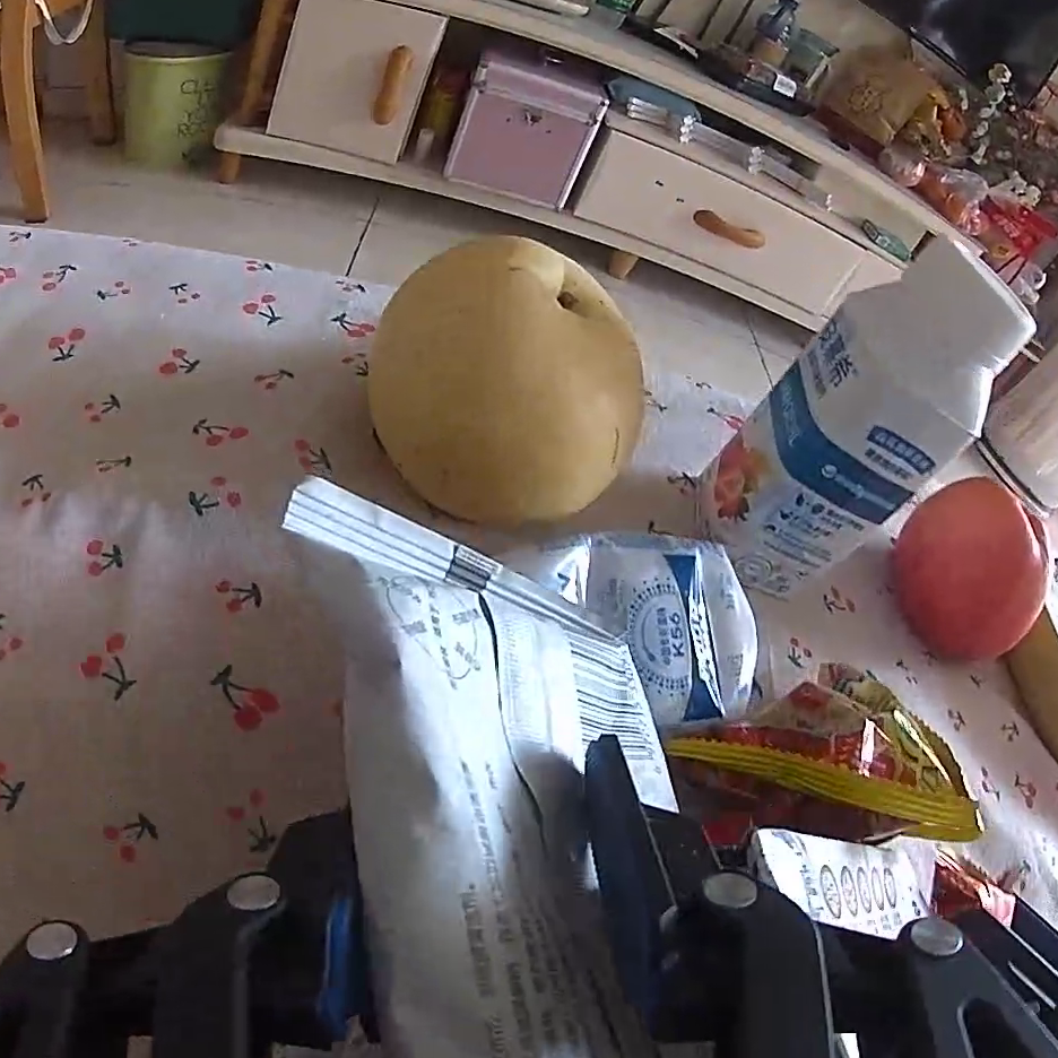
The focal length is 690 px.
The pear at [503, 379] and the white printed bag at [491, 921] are 0.12 meters apart.
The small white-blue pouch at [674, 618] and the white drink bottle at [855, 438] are 0.07 meters apart.
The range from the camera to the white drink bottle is 0.18 meters.
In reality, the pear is 0.08 meters wide.
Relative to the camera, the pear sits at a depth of 0.16 meters.
